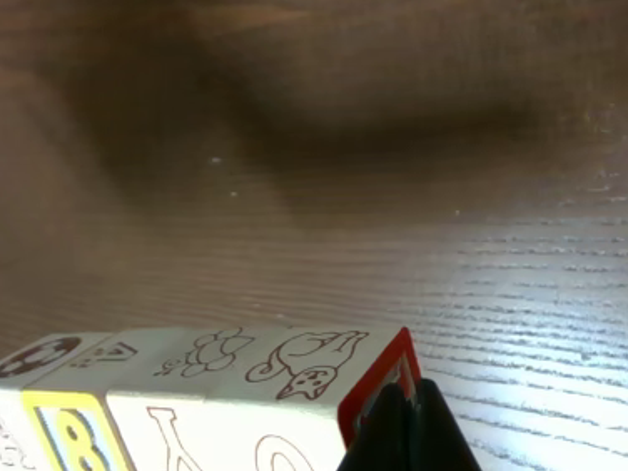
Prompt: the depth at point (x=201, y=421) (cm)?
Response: Roughly 10.8cm from the viewpoint.

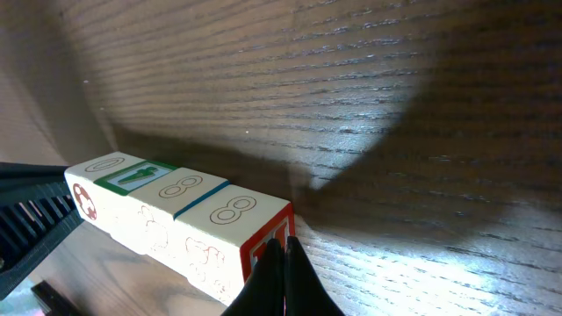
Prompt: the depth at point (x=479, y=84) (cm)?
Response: Roughly 6.1cm from the viewpoint.

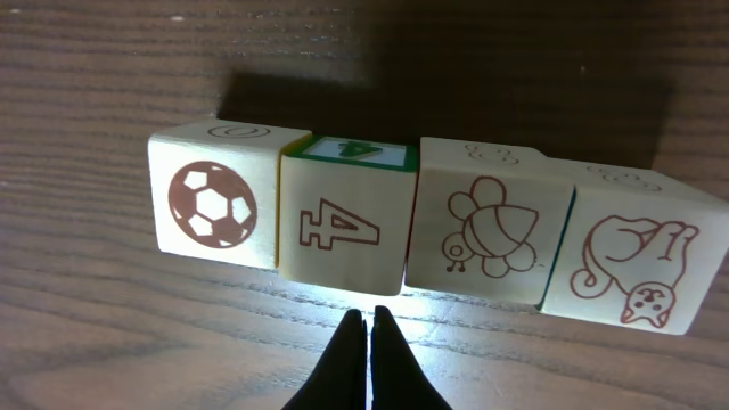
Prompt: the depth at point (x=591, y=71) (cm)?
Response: Roughly 9.0cm from the viewpoint.

